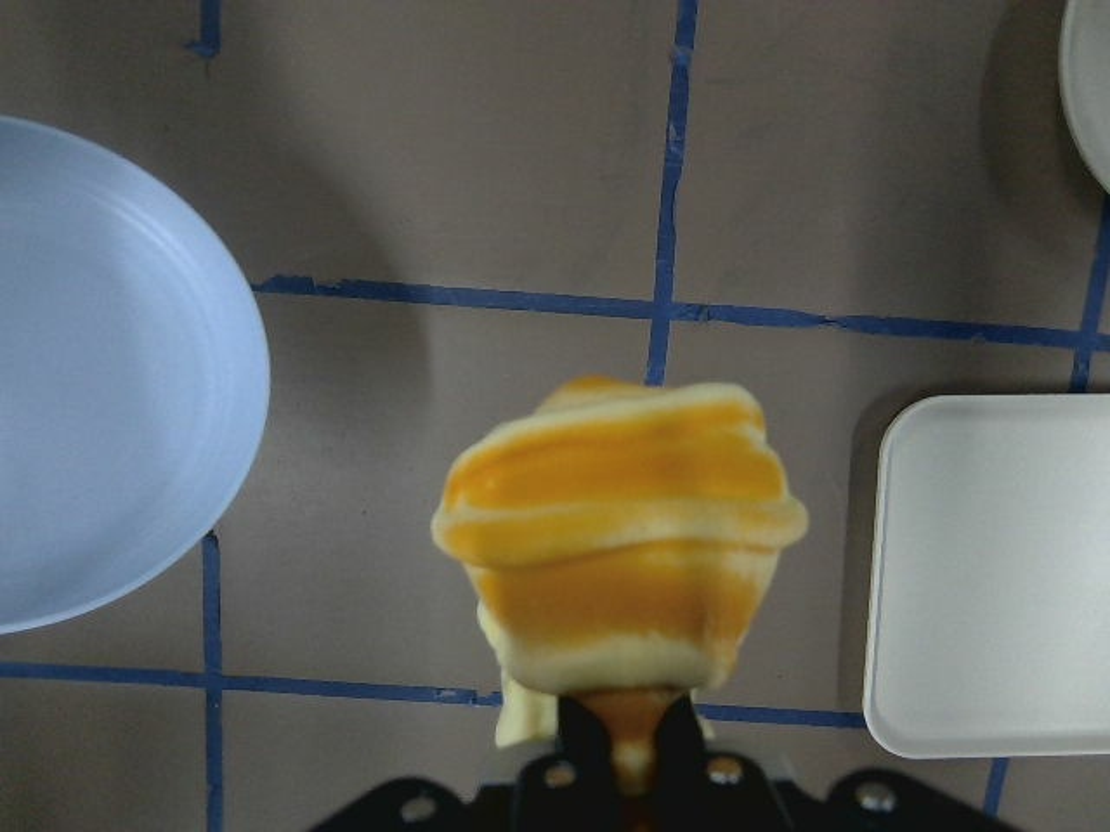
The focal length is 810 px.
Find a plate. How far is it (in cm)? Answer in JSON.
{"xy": [136, 359], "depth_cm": 44.1}
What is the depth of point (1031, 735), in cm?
49.3
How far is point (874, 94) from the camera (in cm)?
42.2
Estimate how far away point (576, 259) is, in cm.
43.8
